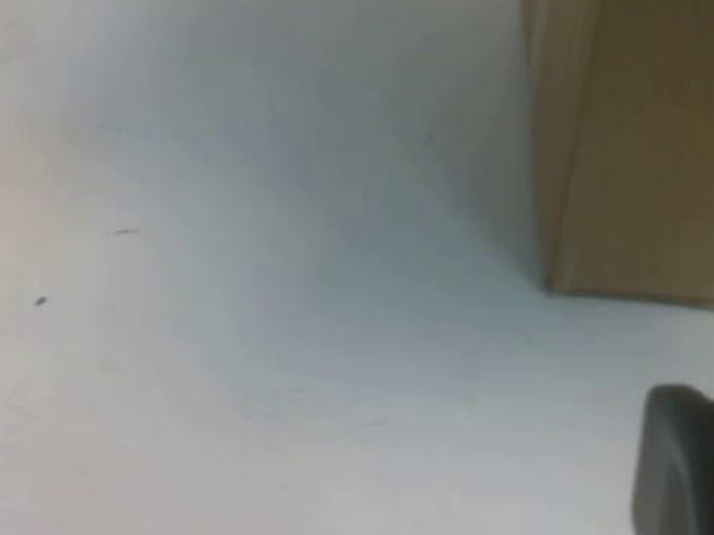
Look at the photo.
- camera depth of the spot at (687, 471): 9 centimeters
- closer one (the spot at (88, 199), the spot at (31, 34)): The spot at (88, 199)
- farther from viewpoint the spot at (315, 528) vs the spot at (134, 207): The spot at (134, 207)
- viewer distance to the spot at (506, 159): 40 centimeters
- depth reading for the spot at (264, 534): 26 centimeters
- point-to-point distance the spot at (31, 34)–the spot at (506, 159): 27 centimeters
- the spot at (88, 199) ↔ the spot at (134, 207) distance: 2 centimeters
